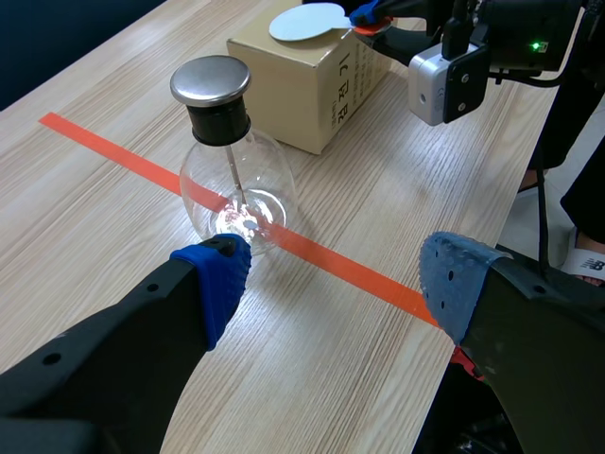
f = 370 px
the spot at pixel (569, 423) observed depth: 7.5 cm
range the spot at pixel (166, 352) to the spot at pixel (429, 349): 23.3 cm
measured depth of the spot at pixel (166, 352): 9.3 cm
camera-nearest of the spot at pixel (433, 75) and the spot at pixel (429, 349): the spot at pixel (433, 75)
depth to the spot at pixel (366, 327): 29.1 cm
